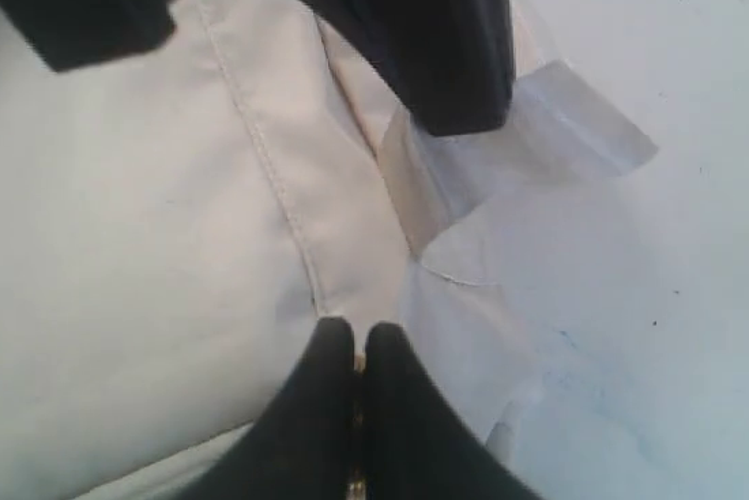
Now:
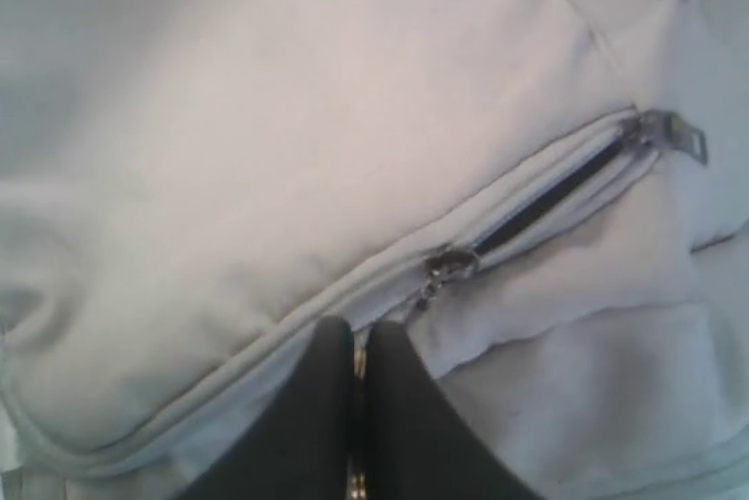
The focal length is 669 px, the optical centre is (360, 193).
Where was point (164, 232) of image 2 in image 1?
out of view
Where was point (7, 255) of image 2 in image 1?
out of view
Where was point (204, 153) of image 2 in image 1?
out of view
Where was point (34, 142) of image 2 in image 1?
out of view
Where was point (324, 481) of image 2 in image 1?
on the gripper
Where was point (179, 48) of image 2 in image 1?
out of view
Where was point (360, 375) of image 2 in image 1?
on the gripper
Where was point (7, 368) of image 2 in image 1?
out of view
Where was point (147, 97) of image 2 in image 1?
out of view
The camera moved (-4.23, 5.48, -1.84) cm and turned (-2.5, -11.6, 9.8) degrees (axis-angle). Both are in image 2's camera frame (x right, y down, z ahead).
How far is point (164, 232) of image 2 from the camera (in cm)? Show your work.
In image 1: out of view, so can't triangulate
Depth by eye ≈ 25.0 cm
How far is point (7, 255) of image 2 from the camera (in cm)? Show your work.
In image 1: out of view, so can't triangulate
Depth by eye ≈ 25.4 cm
